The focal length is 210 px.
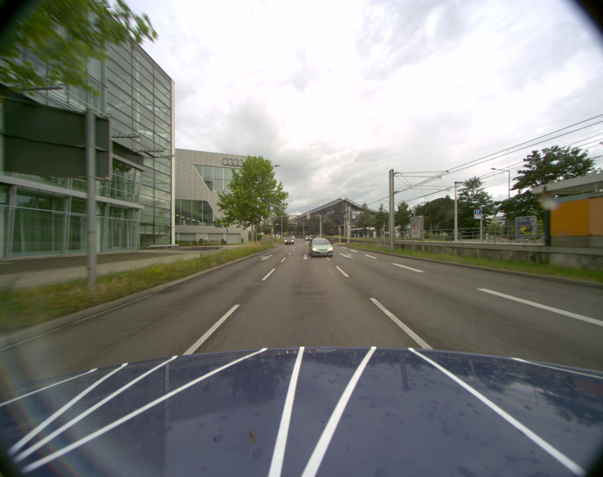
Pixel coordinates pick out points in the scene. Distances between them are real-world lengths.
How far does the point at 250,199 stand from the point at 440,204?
44.8 metres

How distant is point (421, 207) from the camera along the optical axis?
52.6 metres

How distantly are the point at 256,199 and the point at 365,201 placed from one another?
63920mm

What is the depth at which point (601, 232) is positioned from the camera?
7401 millimetres

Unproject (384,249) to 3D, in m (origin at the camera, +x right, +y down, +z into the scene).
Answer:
(7.88, 0.82, 20.48)

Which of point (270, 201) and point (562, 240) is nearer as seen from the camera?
point (562, 240)

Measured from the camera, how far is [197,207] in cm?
7782

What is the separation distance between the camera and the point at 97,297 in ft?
18.4

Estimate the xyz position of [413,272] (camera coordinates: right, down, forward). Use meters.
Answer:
(4.96, 1.43, 9.46)

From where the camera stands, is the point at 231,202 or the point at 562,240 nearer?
the point at 562,240

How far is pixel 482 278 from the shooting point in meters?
8.02

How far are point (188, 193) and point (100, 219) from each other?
1559 inches

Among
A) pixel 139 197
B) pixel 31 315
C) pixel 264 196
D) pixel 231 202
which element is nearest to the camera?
pixel 31 315

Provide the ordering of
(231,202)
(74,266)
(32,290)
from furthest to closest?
(231,202), (74,266), (32,290)

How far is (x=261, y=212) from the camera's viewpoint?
78.0 feet

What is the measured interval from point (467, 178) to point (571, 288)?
133ft

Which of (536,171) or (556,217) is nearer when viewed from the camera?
(556,217)

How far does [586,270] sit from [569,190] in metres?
3.04

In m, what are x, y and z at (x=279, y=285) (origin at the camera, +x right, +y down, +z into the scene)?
(-0.83, 1.63, 7.81)

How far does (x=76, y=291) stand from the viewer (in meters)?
5.54

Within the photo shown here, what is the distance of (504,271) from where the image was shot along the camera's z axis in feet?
28.0

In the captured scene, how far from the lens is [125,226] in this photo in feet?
63.9

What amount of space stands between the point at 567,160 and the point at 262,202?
37440 millimetres
